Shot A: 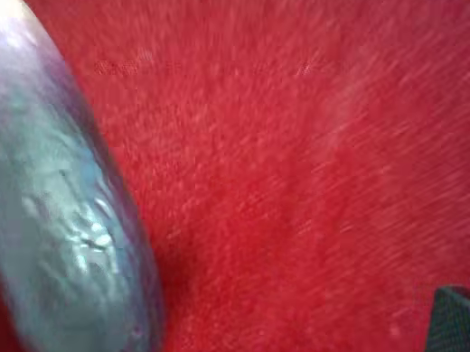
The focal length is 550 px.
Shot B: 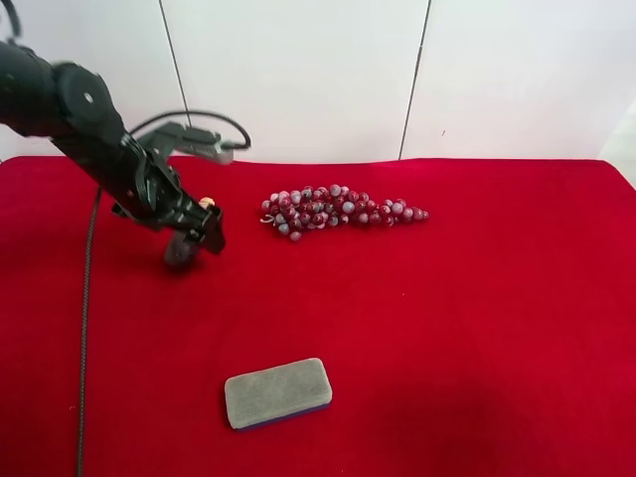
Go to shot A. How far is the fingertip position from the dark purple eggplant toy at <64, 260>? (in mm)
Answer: 39 millimetres
